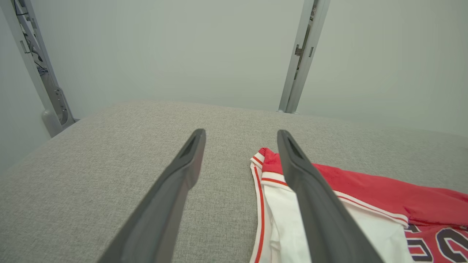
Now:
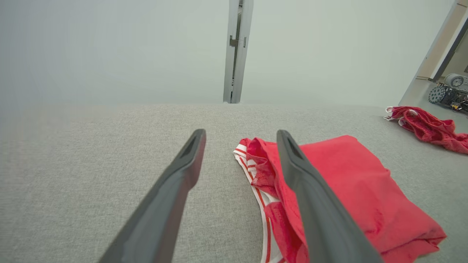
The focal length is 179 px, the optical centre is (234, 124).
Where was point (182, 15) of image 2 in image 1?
[253, 23]
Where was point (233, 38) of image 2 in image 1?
[299, 47]
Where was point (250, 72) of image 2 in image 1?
[311, 83]
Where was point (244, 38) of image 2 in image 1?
[310, 48]
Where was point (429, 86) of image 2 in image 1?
out of view
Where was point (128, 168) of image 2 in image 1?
[209, 167]
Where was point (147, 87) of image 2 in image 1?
[209, 89]
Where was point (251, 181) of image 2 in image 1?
hidden
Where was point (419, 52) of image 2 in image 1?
out of view
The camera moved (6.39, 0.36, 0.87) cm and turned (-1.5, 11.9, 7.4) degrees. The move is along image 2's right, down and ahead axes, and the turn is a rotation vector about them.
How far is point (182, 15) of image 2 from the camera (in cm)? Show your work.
Match in image 1: (253, 23)
Lens distortion: small
Without the rotation = (253, 23) rotated by (1.5, -11.9, -7.4) degrees = (202, 17)
Shift in x = 202 − 182 = 20 px
Pixels from centre = 202 − 234 = -32 px
Depth = (focal length × move right − pixels from centre × move ahead) / shift = (179 × 6.39 − (-32) × 0.87) / 20 = (1143.81 − (-27.84)) / 20 = 1171.65 / 20 = 58.6 cm
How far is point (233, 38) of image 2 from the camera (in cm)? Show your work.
Match in image 1: (299, 47)
Lens distortion: small
Without the rotation = (299, 47) rotated by (1.5, -11.9, -7.4) degrees = (250, 40)
Shift in x = 250 − 233 = 17 px
Pixels from centre = 250 − 234 = 16 px
Depth = (focal length × move right − pixels from centre × move ahead) / shift = (179 × 6.39 − 16 × 0.87) / 17 = (1143.81 − 13.92) / 17 = 1129.89 / 17 = 66.5 cm
